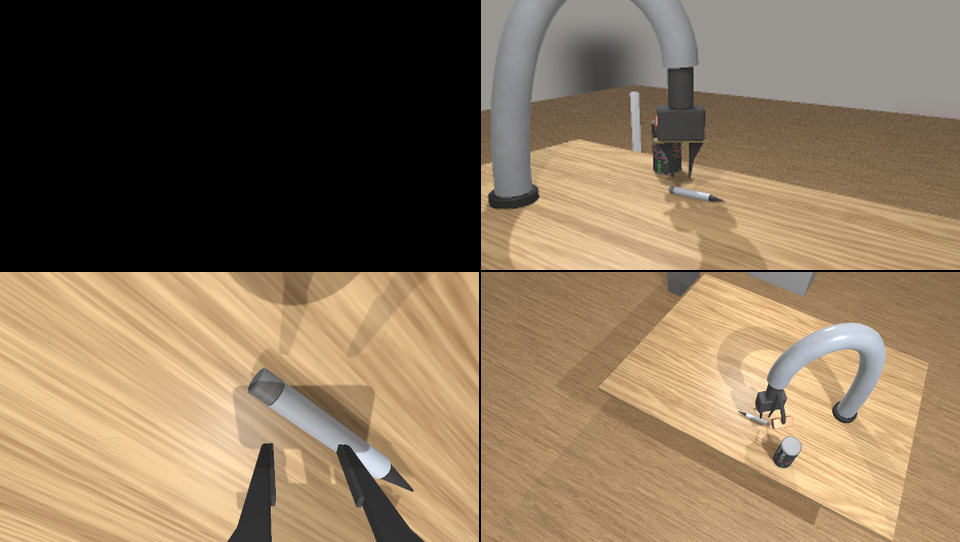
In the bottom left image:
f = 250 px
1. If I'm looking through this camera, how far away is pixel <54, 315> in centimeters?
12.4
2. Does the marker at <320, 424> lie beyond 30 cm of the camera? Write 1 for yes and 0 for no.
0
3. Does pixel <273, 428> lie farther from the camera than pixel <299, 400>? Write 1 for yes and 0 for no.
1
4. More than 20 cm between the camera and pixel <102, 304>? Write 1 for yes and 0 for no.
0
